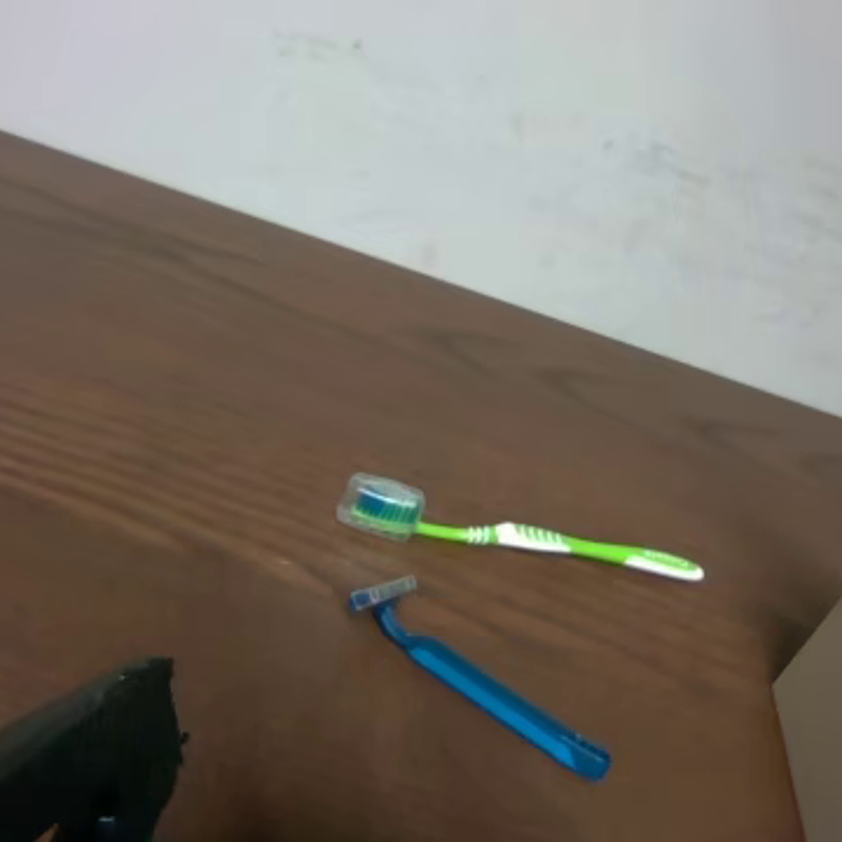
[request] Looking at this image, if the gripper moves 6 centimetres forward, will the fingertips stop short of the blue razor located at (557, 740)?
1: No 2: Yes
[reply] 2
[request] Must the blue razor located at (557, 740) go left or right to be in the horizontal centre of the picture?
1: right 2: left
[reply] 2
[request] As the image shows it, is the blue razor located at (557, 740) left or right of the green toothbrush located at (382, 506)?
1: left 2: right
[reply] 2
